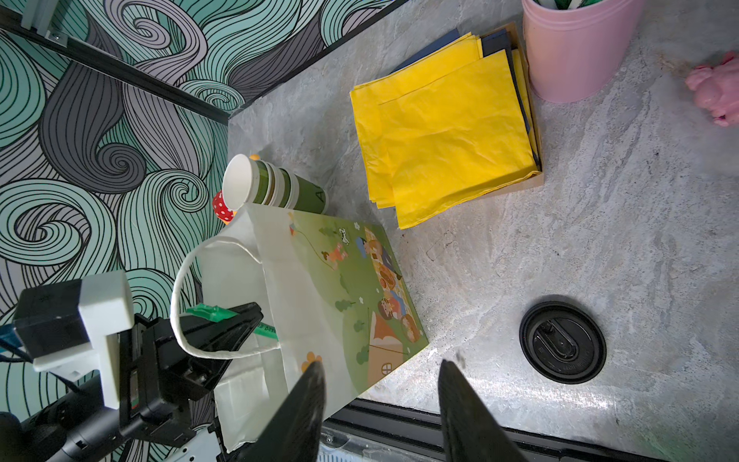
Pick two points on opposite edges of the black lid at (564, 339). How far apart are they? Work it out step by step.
True size ≈ 8.7 cm
Edge pixels: (536, 369), (588, 316)
Apparent size = sqrt((588 - 536)^2 + (369 - 316)^2) = 74 px
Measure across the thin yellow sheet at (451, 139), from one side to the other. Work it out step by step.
True size ≈ 18.0 cm
Edge pixels: (428, 84), (476, 197)
Apparent size = sqrt((476 - 428)^2 + (197 - 84)^2) = 123 px
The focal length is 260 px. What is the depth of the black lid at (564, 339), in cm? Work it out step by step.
Depth = focal length * true size / apparent size = 260 * 8.7 / 74 = 30.6 cm
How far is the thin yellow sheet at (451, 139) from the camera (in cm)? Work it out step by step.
Depth = focal length * true size / apparent size = 260 * 18.0 / 123 = 38.0 cm
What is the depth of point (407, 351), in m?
0.37
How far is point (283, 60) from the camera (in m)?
0.69
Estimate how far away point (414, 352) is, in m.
0.38
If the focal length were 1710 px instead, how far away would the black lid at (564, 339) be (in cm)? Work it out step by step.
Depth = focal length * true size / apparent size = 1710 * 8.7 / 74 = 201.0 cm
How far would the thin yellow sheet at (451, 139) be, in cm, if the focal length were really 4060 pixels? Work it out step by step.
Depth = focal length * true size / apparent size = 4060 * 18.0 / 123 = 594.1 cm
